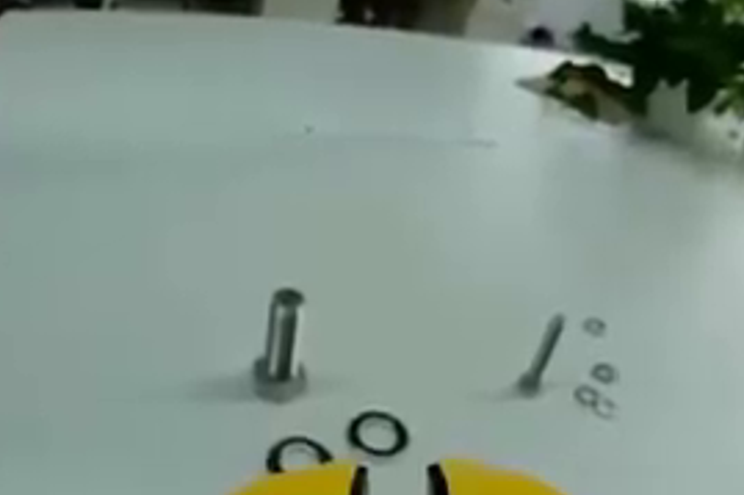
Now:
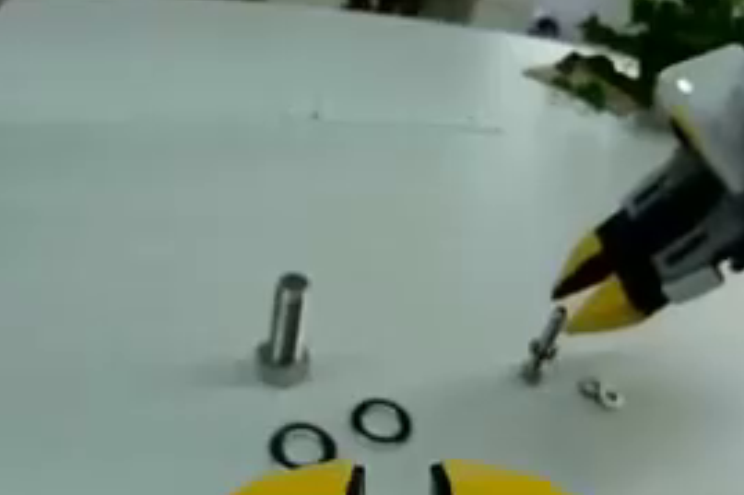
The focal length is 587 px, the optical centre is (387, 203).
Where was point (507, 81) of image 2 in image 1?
[500, 92]
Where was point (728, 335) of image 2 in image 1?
[725, 340]
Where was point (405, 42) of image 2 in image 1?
[399, 56]
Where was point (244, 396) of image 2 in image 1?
[241, 411]
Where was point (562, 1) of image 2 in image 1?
[555, 10]
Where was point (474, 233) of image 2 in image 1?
[469, 244]
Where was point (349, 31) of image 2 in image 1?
[344, 46]
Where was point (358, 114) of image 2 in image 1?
[352, 128]
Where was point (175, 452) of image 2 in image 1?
[174, 465]
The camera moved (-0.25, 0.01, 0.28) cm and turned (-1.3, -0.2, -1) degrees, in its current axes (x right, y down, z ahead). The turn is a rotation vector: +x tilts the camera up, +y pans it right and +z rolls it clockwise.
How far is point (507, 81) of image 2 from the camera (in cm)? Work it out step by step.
Same point in image 1: (500, 92)
Lens distortion: small
Without the rotation = (500, 92) rotated by (1.3, 0.2, 1) degrees = (505, 80)
Shift in x = 505 − 507 = -2 px, too small to triangulate
Depth ≈ 101.3 cm
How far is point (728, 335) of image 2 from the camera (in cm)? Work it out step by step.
Same point in image 1: (725, 340)
Lens distortion: too large to triangulate
Depth ≈ 46.3 cm
